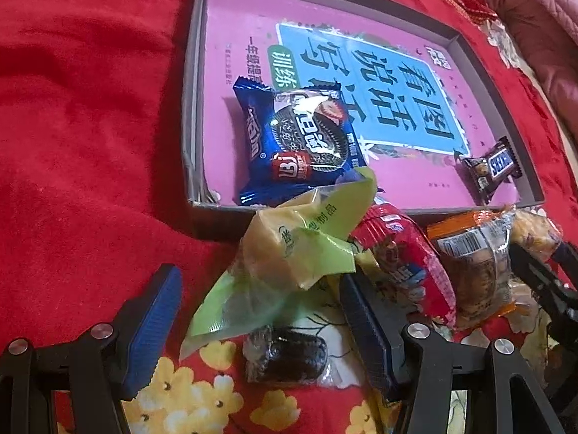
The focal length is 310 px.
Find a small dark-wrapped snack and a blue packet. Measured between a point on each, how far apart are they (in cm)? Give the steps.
Small dark-wrapped snack: pixel (279, 355), depth ≈ 11.2 cm
Blue packet: pixel (301, 138), depth ≈ 15.2 cm
Offset across the image ≈ 9.3 cm
Depth offset = 15.2 − 11.2 = 4.0 cm
Total distance = √(offset across the image² + depth offset²) = √(9.3² + 4.0²) = 10.1 cm
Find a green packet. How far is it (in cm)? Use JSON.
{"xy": [290, 245], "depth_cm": 9.2}
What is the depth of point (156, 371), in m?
0.11
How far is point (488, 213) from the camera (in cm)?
15.4
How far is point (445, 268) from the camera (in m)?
0.15
